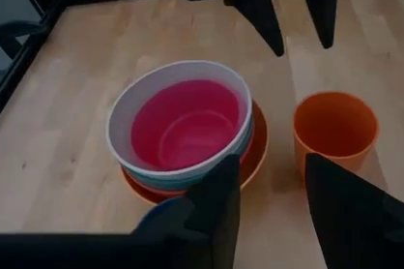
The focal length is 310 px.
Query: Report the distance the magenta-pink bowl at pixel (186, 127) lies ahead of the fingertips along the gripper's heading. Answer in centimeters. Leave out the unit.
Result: 25.7
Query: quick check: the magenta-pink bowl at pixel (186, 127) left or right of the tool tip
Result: left
